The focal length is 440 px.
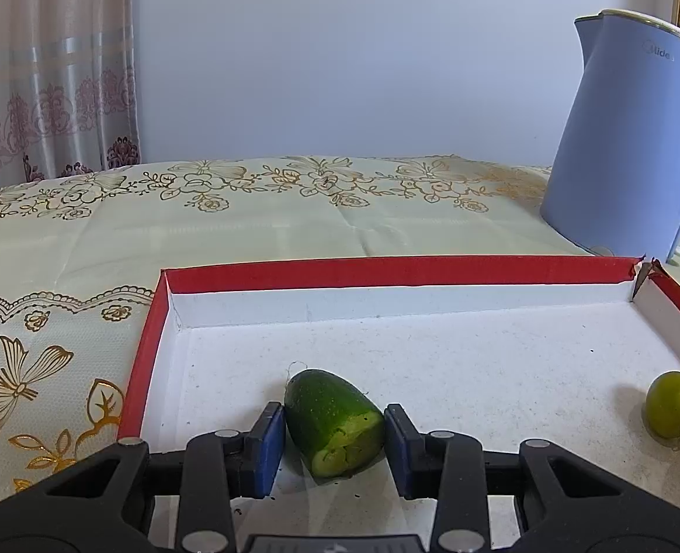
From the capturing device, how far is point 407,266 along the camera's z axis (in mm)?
232

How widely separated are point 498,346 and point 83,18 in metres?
1.13

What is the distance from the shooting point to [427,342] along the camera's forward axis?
22.3cm

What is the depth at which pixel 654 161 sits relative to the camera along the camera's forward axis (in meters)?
0.30

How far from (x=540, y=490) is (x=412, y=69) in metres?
0.97

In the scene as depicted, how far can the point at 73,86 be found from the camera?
846mm

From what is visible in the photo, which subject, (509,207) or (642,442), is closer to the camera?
(642,442)

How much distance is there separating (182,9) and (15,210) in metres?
0.82

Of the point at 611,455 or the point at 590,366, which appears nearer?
the point at 611,455

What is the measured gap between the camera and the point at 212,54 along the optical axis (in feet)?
3.10

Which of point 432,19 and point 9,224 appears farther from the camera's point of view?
point 432,19

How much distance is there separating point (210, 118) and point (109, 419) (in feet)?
3.32

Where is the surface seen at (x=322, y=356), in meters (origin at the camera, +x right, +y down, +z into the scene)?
(-0.009, 0.038, 0.209)

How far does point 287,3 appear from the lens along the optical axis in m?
0.86

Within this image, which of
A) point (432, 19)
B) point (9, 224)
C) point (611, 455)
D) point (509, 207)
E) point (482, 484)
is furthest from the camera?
point (432, 19)

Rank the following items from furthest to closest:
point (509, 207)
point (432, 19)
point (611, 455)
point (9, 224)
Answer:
point (432, 19)
point (509, 207)
point (9, 224)
point (611, 455)

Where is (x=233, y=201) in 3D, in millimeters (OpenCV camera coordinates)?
(-89, -63, 358)

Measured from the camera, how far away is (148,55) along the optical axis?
96.3 cm

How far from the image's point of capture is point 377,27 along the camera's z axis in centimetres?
85.6

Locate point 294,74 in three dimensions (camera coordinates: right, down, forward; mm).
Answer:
(-105, -474, 946)

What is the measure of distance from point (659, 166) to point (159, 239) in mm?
421

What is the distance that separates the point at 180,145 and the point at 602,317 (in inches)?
43.00

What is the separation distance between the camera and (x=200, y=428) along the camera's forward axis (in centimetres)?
16.6
